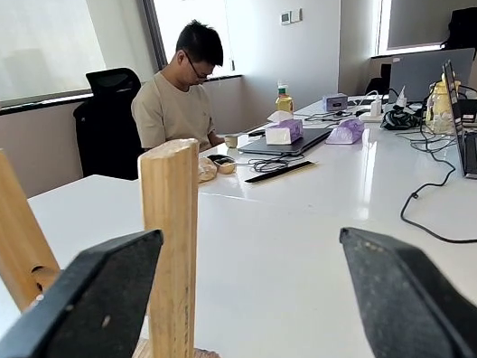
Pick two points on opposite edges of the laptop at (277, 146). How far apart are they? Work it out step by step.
Actual span ≈ 29.2 cm
Edge pixels: (246, 152), (326, 137)
Span in the image = √((326 - 246)² + (152 - 137)²) = 81 px
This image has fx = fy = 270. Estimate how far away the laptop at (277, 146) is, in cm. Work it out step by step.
Depth = focal length × actual span / span in the image = 270 × 29.2 / 81 = 97.3 cm
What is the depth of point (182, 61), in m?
1.141
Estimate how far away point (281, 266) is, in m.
0.396
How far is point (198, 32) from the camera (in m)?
1.088
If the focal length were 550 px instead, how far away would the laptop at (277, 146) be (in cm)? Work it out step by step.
Depth = focal length × actual span / span in the image = 550 × 29.2 / 81 = 198.3 cm
